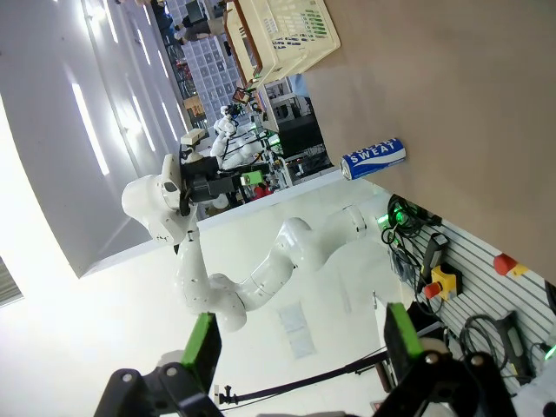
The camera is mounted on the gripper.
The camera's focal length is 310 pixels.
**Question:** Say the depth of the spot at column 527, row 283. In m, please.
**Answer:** That's 0.473 m.

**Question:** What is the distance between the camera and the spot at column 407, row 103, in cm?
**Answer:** Maybe 51.3 cm.

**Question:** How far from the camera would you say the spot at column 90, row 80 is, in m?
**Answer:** The spot at column 90, row 80 sits about 2.995 m away.

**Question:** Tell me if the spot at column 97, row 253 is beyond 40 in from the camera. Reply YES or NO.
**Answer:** YES

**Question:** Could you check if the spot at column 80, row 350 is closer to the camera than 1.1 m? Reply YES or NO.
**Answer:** NO

